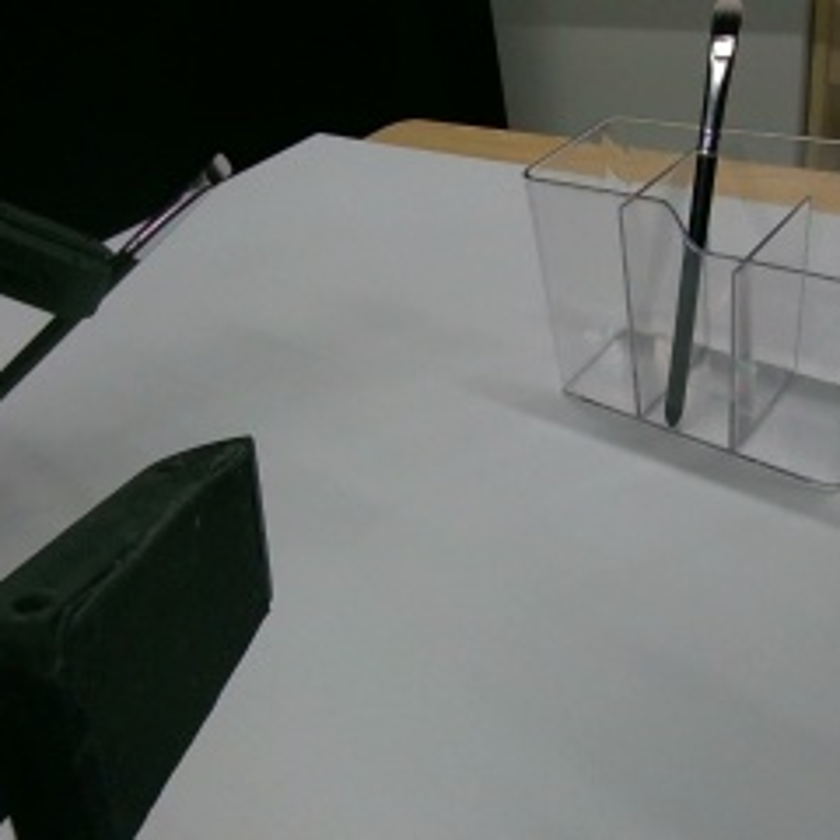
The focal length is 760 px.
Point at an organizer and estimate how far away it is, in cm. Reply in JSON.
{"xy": [736, 292], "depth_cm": 24.2}
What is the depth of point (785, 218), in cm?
25.9
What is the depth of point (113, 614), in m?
0.06
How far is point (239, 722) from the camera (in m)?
0.23
